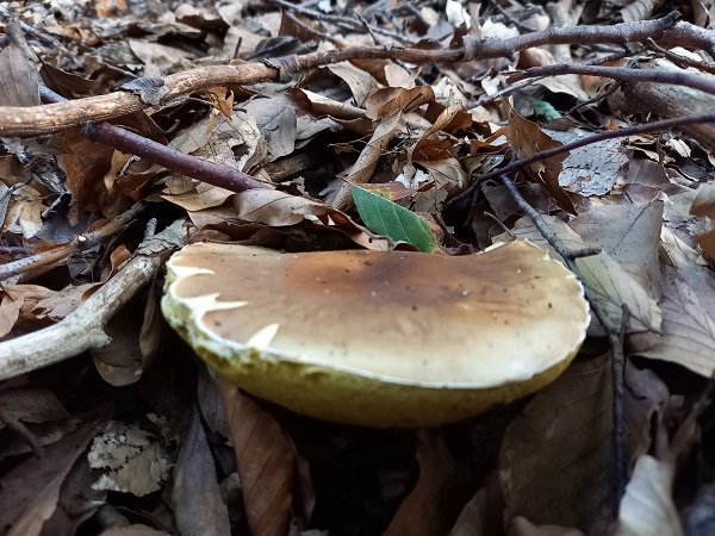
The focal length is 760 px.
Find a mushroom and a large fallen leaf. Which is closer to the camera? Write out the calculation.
Mushroom: pixel (380, 328), depth ≈ 21.9 cm
Large fallen leaf: pixel (600, 279), depth ≈ 28.0 cm
Comparison: 21.9 < 28.0
Closer to the camera: mushroom
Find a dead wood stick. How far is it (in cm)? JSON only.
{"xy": [603, 321], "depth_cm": 25.5}
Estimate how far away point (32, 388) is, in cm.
28.0
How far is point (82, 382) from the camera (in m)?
0.294
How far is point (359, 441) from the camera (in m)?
0.276
